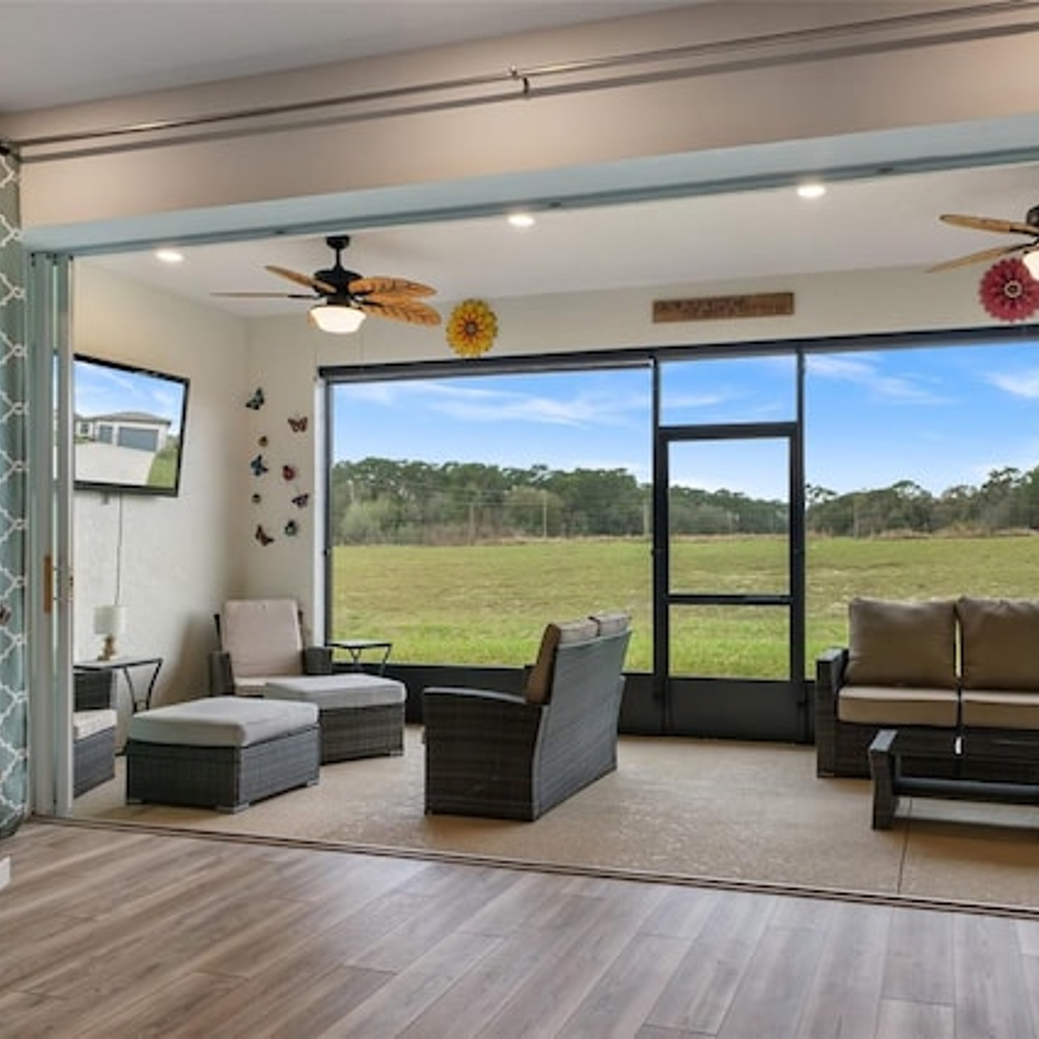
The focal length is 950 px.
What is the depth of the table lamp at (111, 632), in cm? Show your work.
Opposite edges: (109, 604), (109, 661)
Physical size ~ 32.7 cm
Apparent size = 661 - 604 = 57 px
Depth = focal length * physical size / apparent size = 950 * 32.7 / 57 = 545.0 cm
